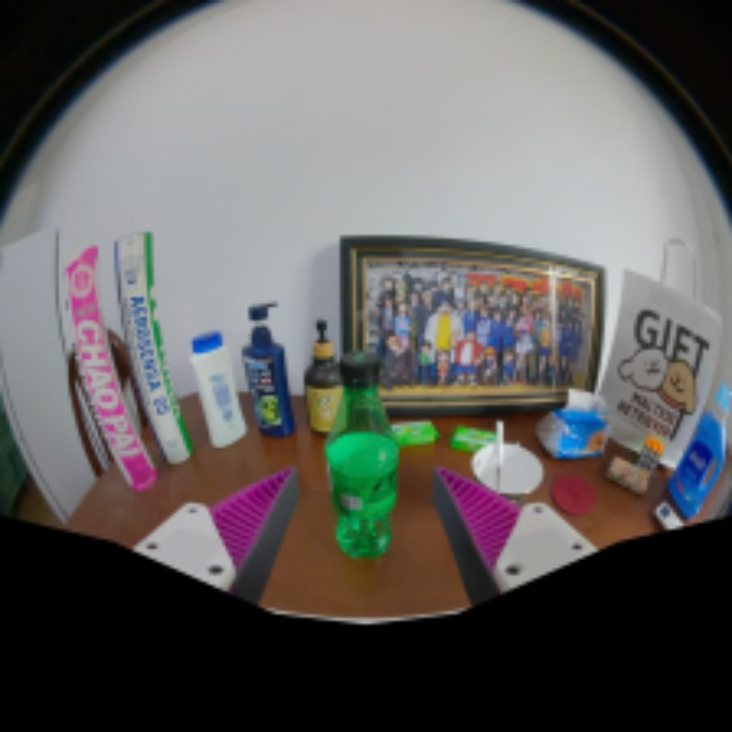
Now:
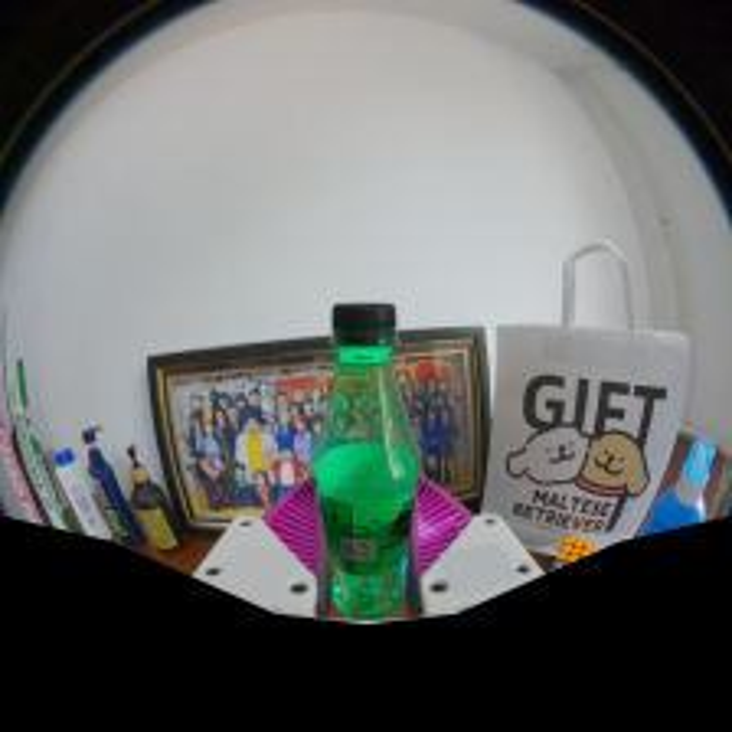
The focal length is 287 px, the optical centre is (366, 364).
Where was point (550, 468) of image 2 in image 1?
[645, 377]
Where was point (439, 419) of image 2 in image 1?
[573, 329]
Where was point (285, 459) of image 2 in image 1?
[468, 340]
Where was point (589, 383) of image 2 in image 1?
[672, 323]
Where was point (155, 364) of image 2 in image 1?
[348, 244]
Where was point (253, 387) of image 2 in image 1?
[445, 276]
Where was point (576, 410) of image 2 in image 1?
[664, 339]
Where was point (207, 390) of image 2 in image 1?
[400, 274]
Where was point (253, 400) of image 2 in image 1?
[445, 287]
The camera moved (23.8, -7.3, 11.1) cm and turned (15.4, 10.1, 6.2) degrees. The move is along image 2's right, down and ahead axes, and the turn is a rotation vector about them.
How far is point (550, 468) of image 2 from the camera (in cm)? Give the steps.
Same point in image 1: (645, 377)
Lens distortion: too large to triangulate
Estimated depth ≈ 31.7 cm
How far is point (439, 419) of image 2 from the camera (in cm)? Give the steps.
Same point in image 1: (573, 329)
Lens distortion: too large to triangulate
Estimated depth ≈ 49.6 cm
